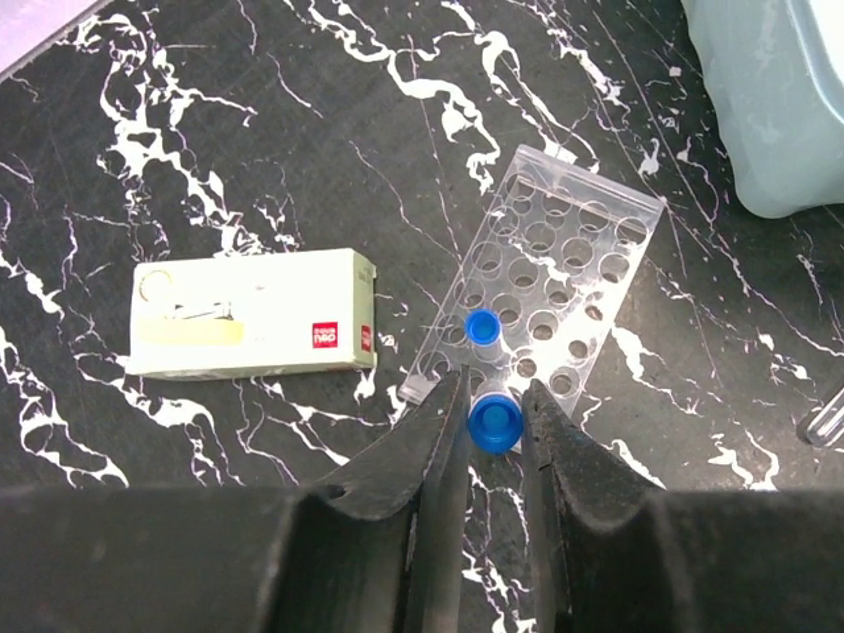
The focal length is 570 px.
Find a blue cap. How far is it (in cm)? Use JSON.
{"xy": [496, 414], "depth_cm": 13.6}
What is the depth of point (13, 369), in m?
0.309
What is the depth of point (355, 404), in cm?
29.4
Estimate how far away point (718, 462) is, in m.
0.278
